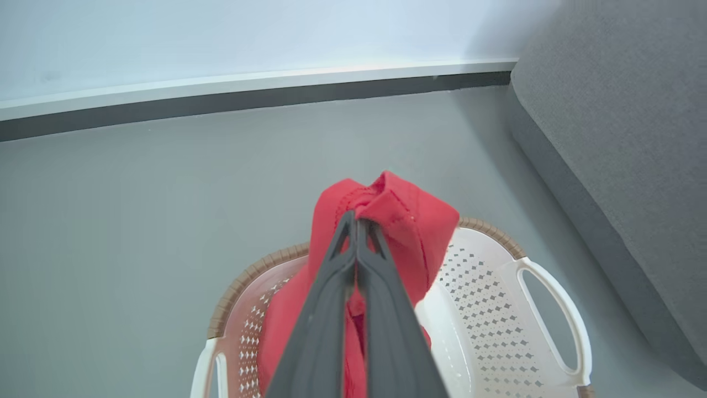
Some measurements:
Compute the depth of pixel (115, 69) in camera coordinates. Give it in centimetres.
Answer:
37.2 centimetres.
Do you have the basket in sight? True or false?
Answer:
True.
